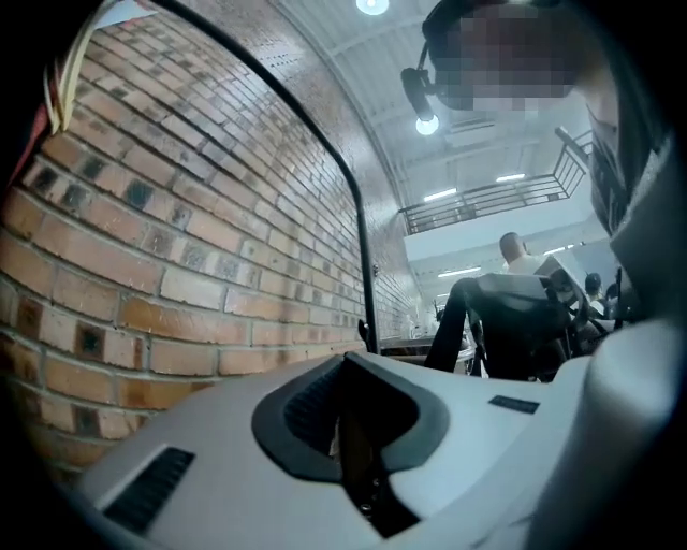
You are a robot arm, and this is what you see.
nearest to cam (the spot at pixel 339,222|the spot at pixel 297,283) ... The spot at pixel 297,283.
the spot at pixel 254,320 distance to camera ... 328 mm.
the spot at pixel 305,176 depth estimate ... 590 mm.
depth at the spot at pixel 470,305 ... 120 mm.
